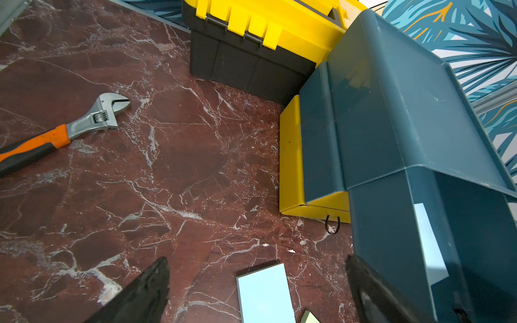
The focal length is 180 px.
Prompt: how much distance between gripper fingers and the yellow toolbox near (251, 28)
A: 12.8 cm
B: 19.0 cm
C: 28.2 cm
Response: C: 28.2 cm

Prompt: To center the gripper on the orange-handled wrench near (69, 131), go left or right?
A: right
B: left
Response: B: left

Prompt: In the camera on the hand, the orange-handled wrench near (69, 131) is how much up or down from the gripper center line?
Response: Up 1.2 cm

